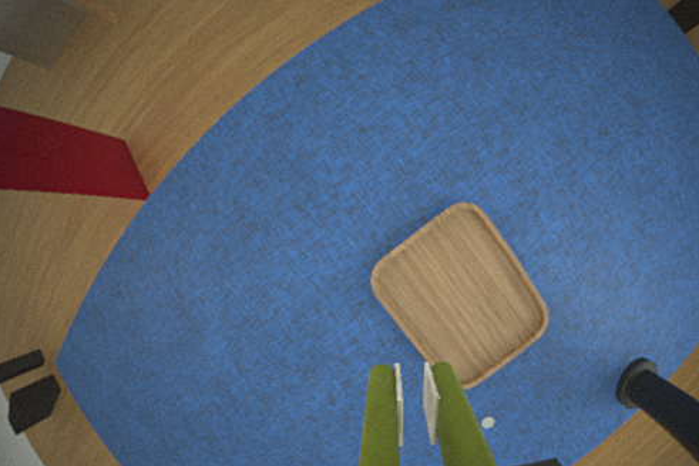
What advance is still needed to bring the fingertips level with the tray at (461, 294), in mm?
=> about 255 millimeters
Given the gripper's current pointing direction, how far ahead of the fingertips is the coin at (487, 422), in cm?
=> about 24.7 centimeters
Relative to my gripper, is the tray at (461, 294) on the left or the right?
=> right
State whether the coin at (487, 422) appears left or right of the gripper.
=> right
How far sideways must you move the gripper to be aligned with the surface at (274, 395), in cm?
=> left: 17.8 centimeters
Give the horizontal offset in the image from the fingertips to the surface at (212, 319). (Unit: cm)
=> left: 26.9 centimeters
